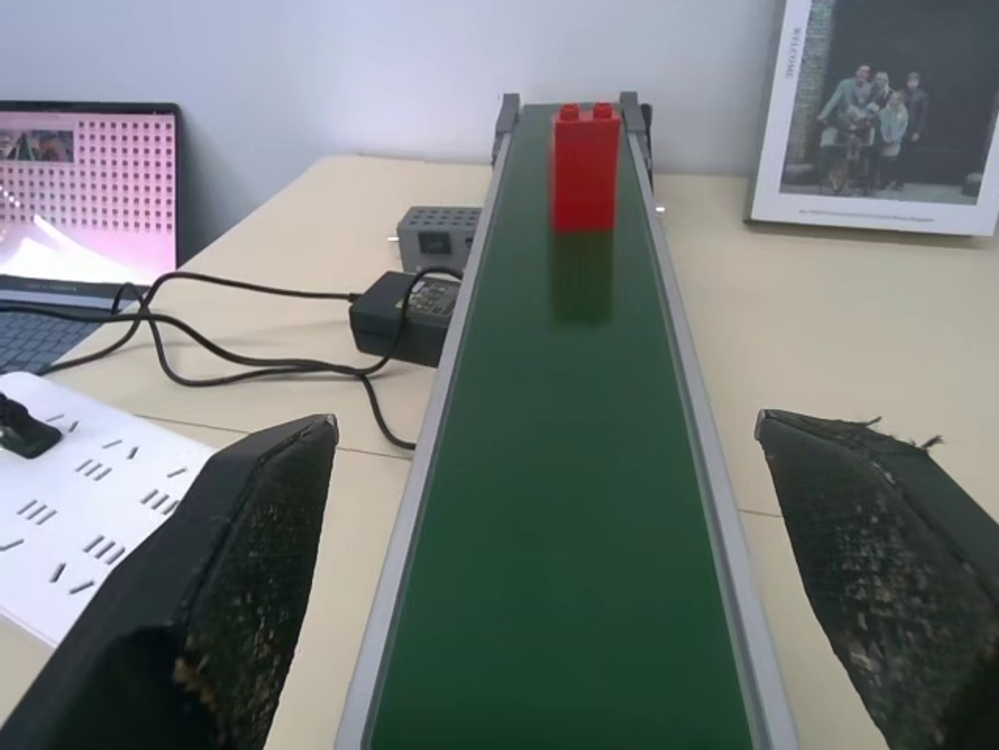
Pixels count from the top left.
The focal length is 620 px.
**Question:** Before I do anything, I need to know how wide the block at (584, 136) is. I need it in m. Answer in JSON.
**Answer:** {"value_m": 0.035}

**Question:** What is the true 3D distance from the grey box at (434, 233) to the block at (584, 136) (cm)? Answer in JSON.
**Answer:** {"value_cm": 16.5}

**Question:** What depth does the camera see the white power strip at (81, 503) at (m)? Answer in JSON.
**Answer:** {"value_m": 0.258}

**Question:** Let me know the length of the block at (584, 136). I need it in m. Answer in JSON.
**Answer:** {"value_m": 0.061}

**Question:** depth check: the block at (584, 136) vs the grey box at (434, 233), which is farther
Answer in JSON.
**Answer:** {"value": "grey box"}

